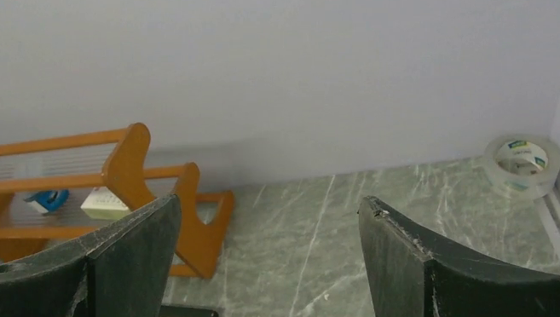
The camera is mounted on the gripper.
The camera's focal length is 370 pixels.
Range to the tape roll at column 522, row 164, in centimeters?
It's about 62.0 centimeters away.
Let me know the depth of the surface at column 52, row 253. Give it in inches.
About 3.4 inches from the camera.
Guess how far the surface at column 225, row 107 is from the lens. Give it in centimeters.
Depth: 67.0 centimeters.
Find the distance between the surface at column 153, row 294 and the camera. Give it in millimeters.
Its depth is about 119 millimeters.
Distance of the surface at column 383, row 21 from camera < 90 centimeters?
yes
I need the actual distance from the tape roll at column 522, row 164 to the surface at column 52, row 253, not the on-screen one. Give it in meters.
I get 0.709 meters.
